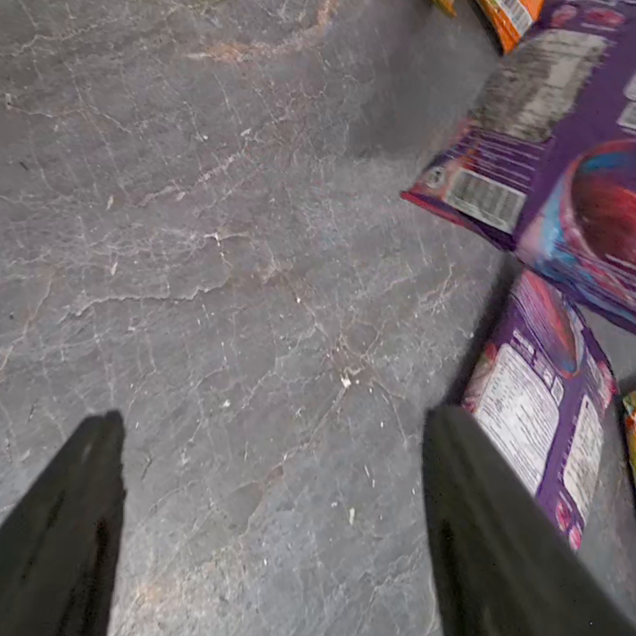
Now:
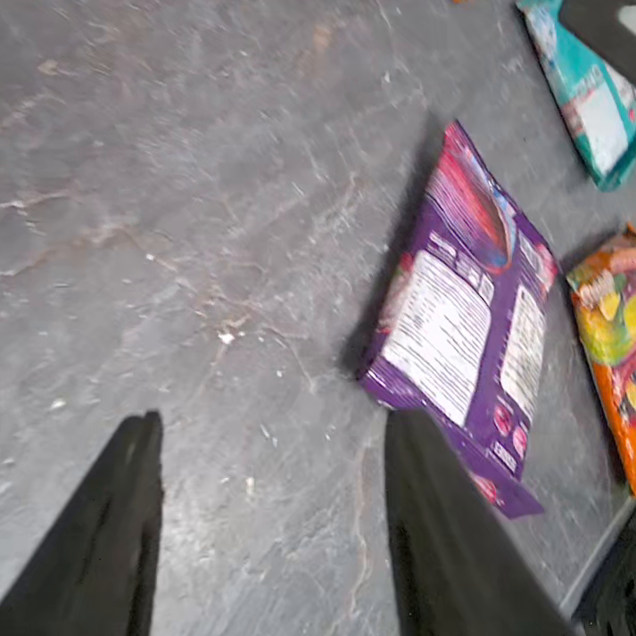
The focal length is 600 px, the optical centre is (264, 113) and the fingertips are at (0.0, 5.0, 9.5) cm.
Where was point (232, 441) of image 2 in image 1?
[342, 473]
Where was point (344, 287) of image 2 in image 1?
[437, 362]
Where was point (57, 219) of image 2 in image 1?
[240, 255]
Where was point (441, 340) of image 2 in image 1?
[516, 427]
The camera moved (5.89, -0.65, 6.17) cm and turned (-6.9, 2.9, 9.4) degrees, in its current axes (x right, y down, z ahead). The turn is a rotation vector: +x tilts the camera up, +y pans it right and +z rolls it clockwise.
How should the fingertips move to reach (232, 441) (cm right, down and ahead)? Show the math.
Match in image 1: (342, 473)
Lens distortion: small
Corrected for the turn = (342, 473) rotated by (6.9, -2.9, -9.4) degrees = (356, 365)
Disparity in x = 356 − 232 = 124 px
Pixels from centre = 356 − 264 = 92 px
Depth = (focal length × move right − pixels from centre × move ahead) / disparity = (600 × 5.89 − 92 × 6.17) / 124 = (3534 − 567.64) / 124 = 2966.36 / 124 = 23.9 cm
Right of the camera ≈ -1.3 cm
Down from the camera ≈ 12.3 cm
Offset = (right, down, depth) − fingertips = (-1.3, 12.3, 23.9) − (0.0, 5.0, 9.5) = (-1.3, 7.3, 14.4) cm
Is that point where the fingertips would close? no
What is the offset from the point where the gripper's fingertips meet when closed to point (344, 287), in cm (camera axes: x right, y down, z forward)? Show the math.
Match in image 1: (437, 362)
Lens distortion: small
Corrected for the turn = (437, 362) rotated by (6.9, -2.9, -9.4) degrees = (429, 251)
Disparity in x = 429 − 344 = 85 px
Pixels from centre = 429 − 264 = 165 px
Depth = (focal length × move right − pixels from centre × move ahead) / disparity = (600 × 5.89 − 165 × 6.17) / 85 = (3534 − 1018.05) / 85 = 2515.95 / 85 = 29.6 cm
Right of the camera ≈ 4.0 cm
Down from the camera ≈ 8.0 cm
Offset = (right, down, depth) − fingertips = (4.0, 8.0, 29.6) − (0.0, 5.0, 9.5) = (4.0, 3.0, 20.1) cm
Is that point where the fingertips would close? no
